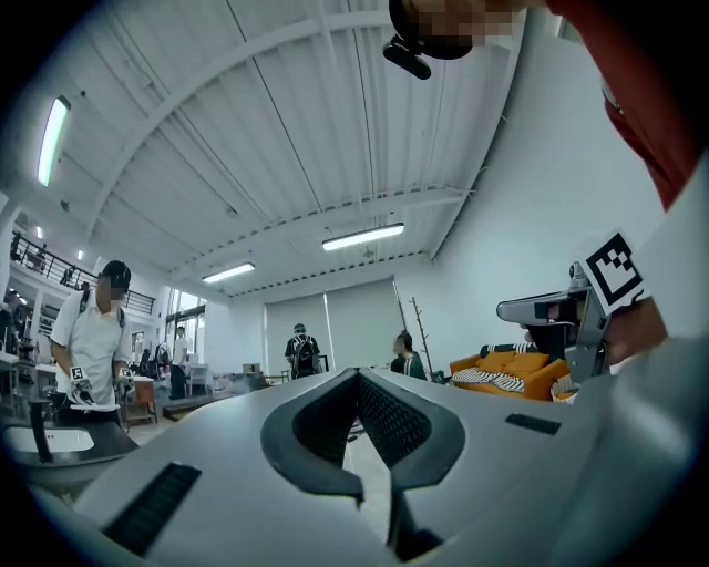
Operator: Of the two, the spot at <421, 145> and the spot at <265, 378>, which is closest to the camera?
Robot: The spot at <421, 145>.
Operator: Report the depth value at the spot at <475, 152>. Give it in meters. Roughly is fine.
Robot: 1.3 metres.
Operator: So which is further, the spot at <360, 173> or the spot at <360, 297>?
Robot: The spot at <360, 297>.
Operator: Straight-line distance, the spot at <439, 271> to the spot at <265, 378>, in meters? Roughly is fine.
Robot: 4.5 metres.
